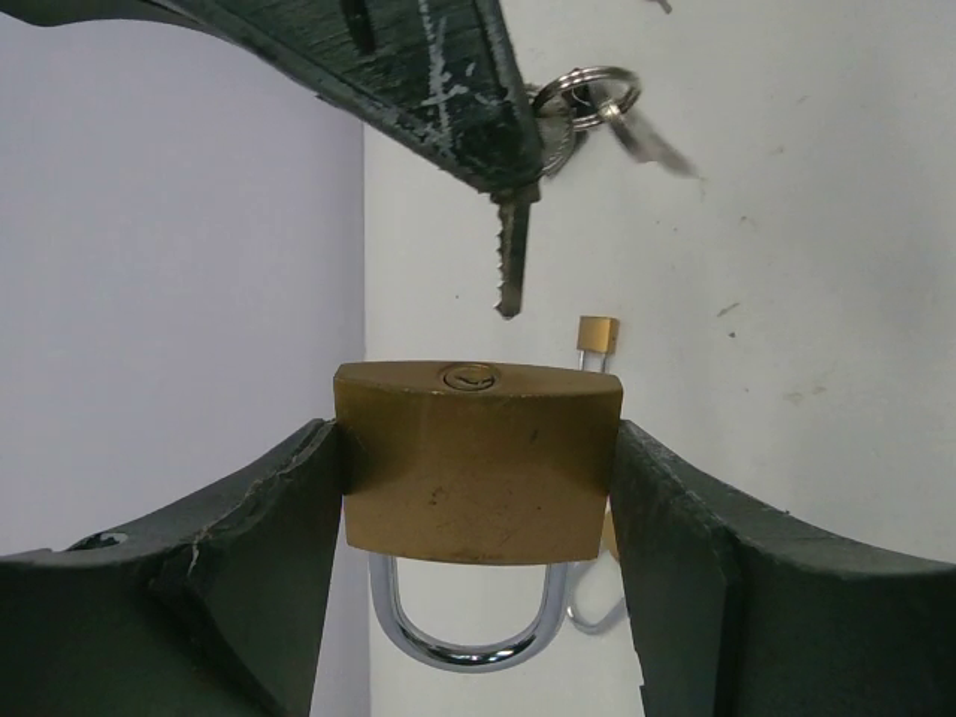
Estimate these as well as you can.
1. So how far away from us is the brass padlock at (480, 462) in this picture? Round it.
13 cm
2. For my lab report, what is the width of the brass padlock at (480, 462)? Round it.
6 cm
